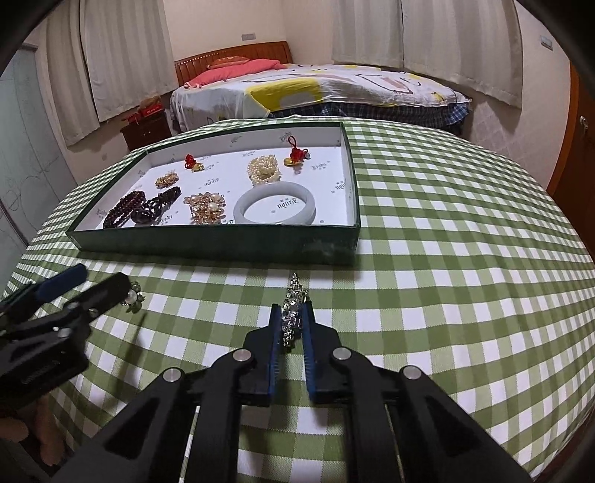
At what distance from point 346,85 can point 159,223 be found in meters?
0.67

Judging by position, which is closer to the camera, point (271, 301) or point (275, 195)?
point (271, 301)

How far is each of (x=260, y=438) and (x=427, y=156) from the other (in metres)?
0.35

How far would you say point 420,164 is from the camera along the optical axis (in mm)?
235

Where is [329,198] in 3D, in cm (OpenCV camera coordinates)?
(3.5, -4.9, 19.4)

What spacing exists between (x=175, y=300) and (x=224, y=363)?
0.297 feet

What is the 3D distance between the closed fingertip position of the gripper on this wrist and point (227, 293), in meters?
0.04

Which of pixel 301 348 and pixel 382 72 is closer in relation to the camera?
pixel 301 348

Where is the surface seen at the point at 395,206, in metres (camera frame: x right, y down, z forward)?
(0.093, -0.043, 0.183)

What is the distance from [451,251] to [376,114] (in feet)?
2.40

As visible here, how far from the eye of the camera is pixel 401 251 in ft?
0.49

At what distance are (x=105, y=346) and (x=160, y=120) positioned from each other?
7.193 feet

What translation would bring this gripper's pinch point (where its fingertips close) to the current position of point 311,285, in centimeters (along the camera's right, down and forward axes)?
(1.2, -1.7, 1.0)

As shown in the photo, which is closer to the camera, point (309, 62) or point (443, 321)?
point (443, 321)

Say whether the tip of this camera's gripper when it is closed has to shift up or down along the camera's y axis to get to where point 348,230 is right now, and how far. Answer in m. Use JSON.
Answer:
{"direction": "up", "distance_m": 0.050}

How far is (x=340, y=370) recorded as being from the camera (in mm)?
70

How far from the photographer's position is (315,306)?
0.424 feet

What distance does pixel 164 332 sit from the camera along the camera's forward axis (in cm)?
12.5

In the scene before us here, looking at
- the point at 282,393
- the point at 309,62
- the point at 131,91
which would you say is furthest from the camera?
the point at 309,62

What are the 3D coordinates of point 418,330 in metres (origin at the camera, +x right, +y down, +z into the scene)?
(0.073, 0.043, 0.109)

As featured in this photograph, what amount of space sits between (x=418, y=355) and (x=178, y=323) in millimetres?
144

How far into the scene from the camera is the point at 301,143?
10.91 inches

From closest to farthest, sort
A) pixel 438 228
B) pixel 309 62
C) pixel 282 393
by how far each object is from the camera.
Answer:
pixel 282 393 < pixel 438 228 < pixel 309 62

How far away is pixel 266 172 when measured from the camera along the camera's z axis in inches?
8.64

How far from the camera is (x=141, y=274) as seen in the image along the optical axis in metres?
0.16

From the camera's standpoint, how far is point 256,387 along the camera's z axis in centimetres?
6.5

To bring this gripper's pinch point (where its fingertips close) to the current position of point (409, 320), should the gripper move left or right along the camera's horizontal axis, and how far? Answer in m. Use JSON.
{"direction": "right", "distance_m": 0.068}
